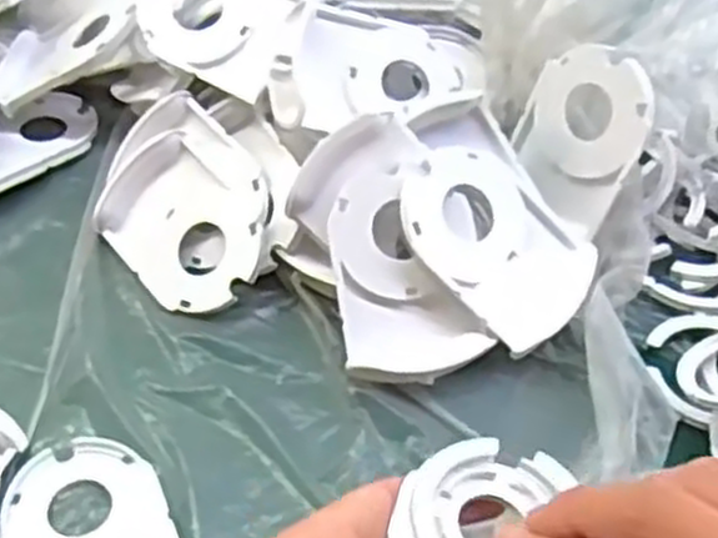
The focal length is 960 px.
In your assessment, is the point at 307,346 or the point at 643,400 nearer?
the point at 643,400

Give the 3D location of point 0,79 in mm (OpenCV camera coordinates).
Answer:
(-178, -94, 458)

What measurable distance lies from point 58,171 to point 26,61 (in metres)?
0.07

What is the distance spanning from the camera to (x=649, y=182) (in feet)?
1.39

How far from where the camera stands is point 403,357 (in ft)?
1.23

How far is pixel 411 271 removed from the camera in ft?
1.23

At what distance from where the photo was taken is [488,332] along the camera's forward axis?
14.99 inches

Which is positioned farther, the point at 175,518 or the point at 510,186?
the point at 510,186

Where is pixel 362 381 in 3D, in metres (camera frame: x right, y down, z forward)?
(0.001, 0.043, 0.374)

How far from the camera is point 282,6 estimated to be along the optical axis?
16.74 inches

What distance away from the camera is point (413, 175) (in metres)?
0.38

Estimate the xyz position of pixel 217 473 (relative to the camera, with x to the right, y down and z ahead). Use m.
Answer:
(-0.052, 0.075, 0.352)

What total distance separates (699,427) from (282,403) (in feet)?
0.50

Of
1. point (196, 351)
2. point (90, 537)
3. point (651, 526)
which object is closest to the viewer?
point (651, 526)

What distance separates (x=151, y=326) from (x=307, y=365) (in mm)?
67

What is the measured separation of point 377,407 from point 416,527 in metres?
0.08

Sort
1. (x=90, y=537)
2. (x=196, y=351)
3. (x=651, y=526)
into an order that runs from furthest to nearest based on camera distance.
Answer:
1. (x=196, y=351)
2. (x=90, y=537)
3. (x=651, y=526)

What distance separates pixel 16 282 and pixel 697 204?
291 millimetres

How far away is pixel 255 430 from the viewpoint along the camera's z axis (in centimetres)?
36.5

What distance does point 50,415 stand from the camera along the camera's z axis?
1.190 ft

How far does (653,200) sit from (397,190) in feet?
0.38

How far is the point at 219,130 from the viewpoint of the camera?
423 millimetres
